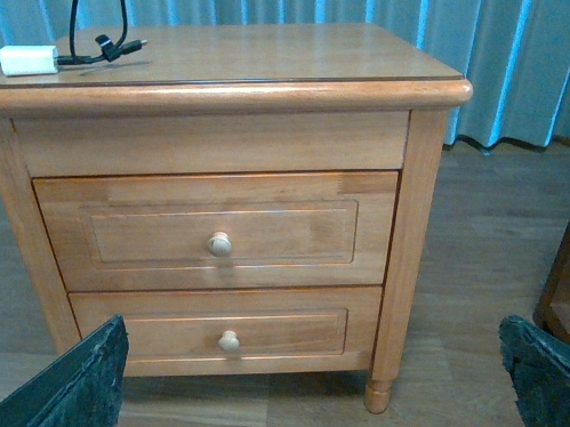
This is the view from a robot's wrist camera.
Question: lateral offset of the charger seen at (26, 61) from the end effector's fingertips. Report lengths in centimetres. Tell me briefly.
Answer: Should be 23.2 cm left.

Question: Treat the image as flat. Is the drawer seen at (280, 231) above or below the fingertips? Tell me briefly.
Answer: The drawer seen at (280, 231) appears above the fingertips in the image.

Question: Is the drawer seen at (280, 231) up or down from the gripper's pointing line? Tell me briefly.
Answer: It's down in the gripper's frame.

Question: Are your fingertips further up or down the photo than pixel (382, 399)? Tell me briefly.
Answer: In the photo, the fingertips appear further up.

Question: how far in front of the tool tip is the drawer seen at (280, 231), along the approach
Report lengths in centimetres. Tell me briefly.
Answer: Approximately 34.1 cm.

